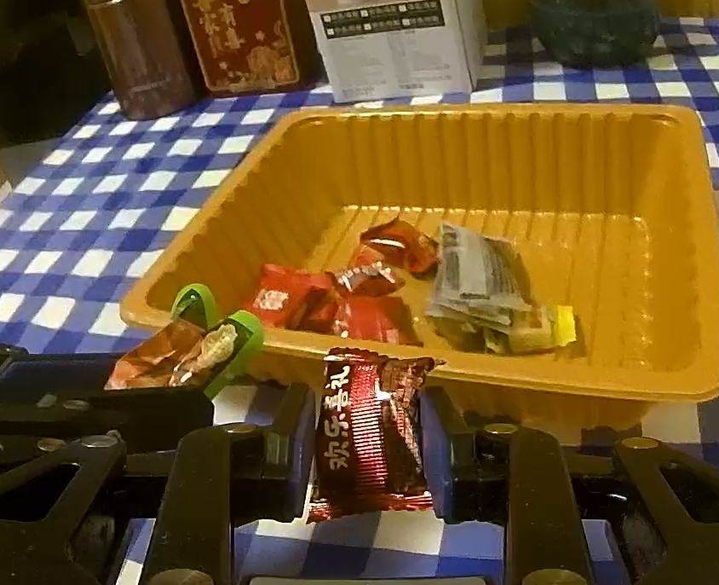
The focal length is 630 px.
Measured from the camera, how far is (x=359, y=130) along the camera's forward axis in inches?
16.22

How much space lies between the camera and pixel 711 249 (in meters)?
0.243

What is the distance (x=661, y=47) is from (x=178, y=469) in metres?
0.613

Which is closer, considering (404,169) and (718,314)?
(718,314)

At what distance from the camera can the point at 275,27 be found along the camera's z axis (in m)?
0.573

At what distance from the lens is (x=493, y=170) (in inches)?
15.32

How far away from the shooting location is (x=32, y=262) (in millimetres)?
471

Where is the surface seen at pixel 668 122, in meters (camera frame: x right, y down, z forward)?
(0.179, -0.096, 0.329)

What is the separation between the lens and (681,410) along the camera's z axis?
26.2 centimetres

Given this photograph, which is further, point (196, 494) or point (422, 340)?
point (422, 340)

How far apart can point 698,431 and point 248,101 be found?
525 millimetres

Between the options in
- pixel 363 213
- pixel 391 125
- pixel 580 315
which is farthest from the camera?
pixel 363 213

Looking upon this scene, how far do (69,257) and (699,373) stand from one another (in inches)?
17.48

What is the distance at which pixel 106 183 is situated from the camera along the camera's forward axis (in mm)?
548

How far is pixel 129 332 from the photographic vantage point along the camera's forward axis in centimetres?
38.8

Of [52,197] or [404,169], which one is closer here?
[404,169]

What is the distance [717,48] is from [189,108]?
0.549 m

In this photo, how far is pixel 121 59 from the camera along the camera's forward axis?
0.601 metres

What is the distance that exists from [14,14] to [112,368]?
2.795ft

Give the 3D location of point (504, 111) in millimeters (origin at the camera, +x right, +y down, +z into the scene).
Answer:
(89, -109, 370)

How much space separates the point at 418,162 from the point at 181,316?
238 millimetres

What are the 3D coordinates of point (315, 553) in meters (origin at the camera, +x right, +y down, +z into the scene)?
(-0.018, 0.110, 0.252)

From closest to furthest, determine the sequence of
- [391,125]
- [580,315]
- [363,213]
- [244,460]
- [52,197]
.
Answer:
[244,460] → [580,315] → [391,125] → [363,213] → [52,197]
